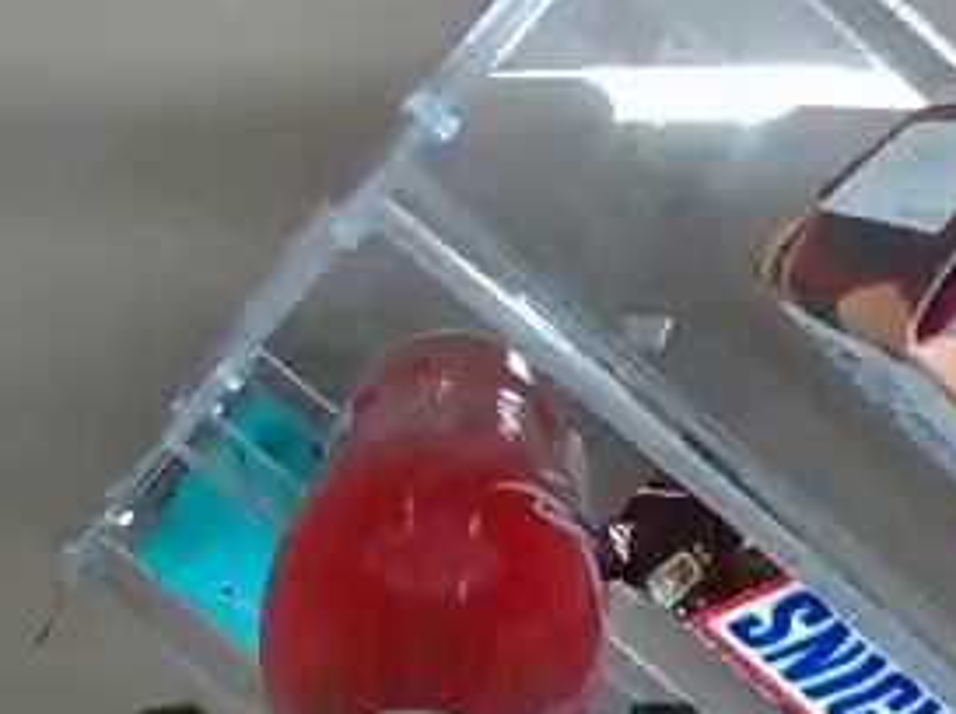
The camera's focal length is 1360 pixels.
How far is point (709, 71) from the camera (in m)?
0.225
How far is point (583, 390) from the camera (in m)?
0.229
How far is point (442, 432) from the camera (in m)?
0.212
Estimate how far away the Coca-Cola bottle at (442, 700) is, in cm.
17.7
